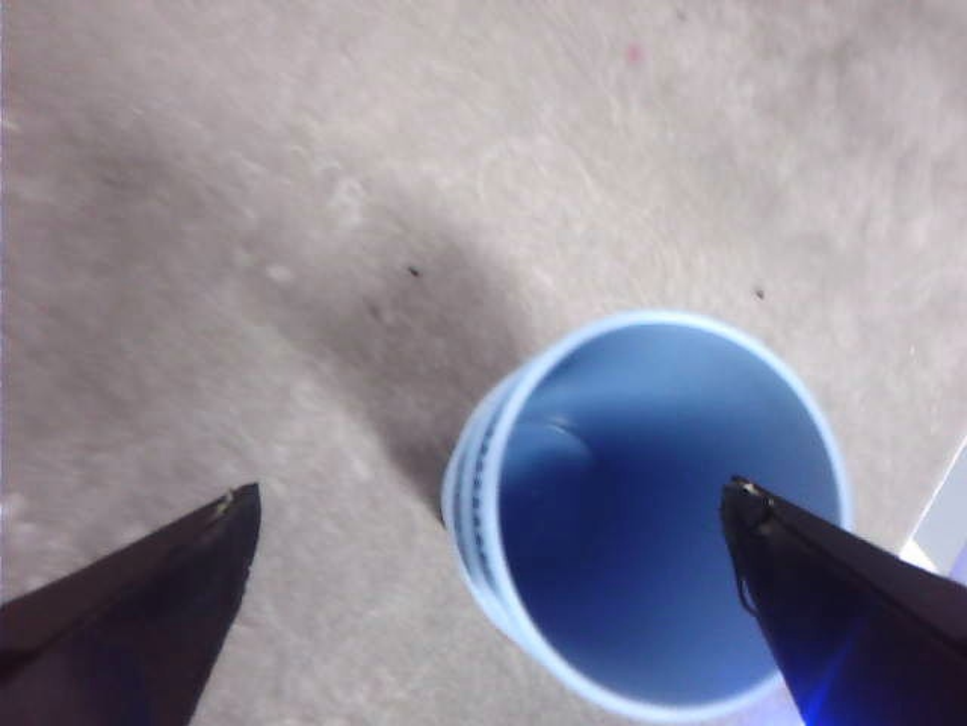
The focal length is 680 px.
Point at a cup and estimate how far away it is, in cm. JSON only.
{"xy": [590, 469], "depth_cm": 27.9}
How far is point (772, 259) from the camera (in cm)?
33.7
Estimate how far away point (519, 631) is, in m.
0.140
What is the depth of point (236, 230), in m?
0.283
